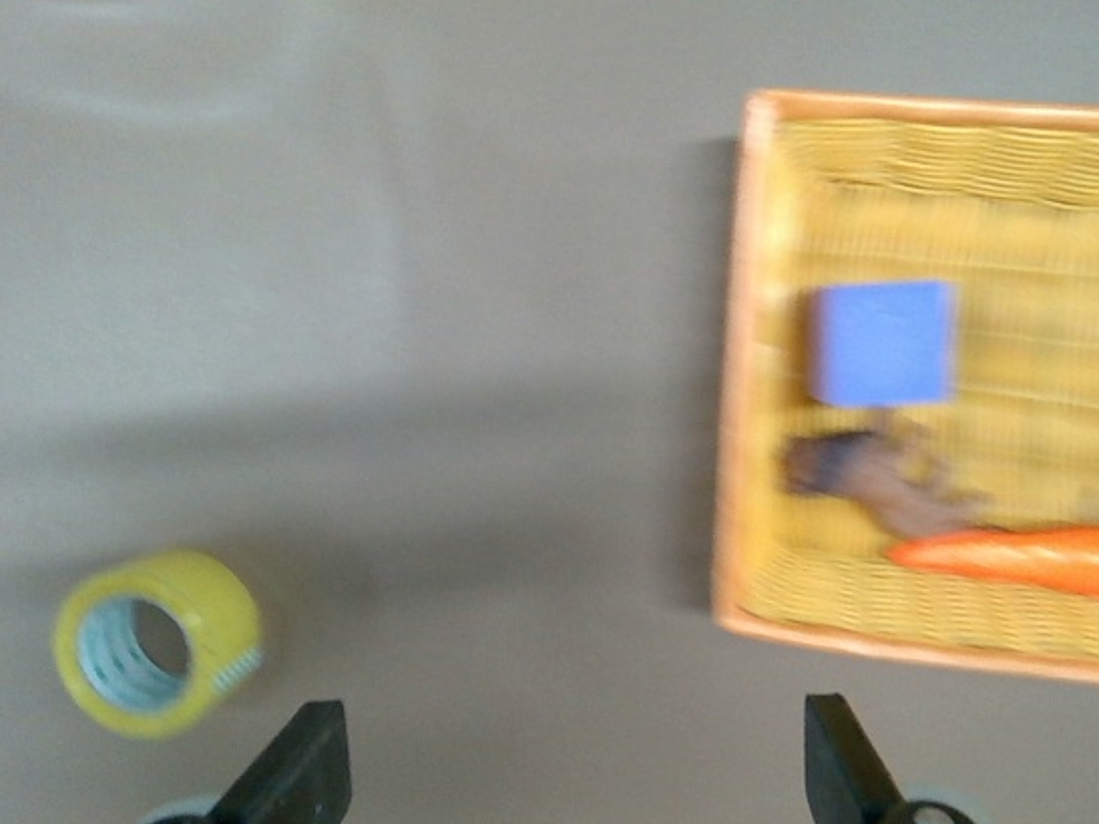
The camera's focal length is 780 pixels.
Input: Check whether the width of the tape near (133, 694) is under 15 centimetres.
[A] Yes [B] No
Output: [A]
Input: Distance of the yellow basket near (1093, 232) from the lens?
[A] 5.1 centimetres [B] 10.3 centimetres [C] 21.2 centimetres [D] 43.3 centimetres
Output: [D]
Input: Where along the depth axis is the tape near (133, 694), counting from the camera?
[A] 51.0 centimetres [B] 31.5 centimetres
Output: [A]
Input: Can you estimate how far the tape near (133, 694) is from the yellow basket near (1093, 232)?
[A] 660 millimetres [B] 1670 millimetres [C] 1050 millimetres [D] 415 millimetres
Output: [A]
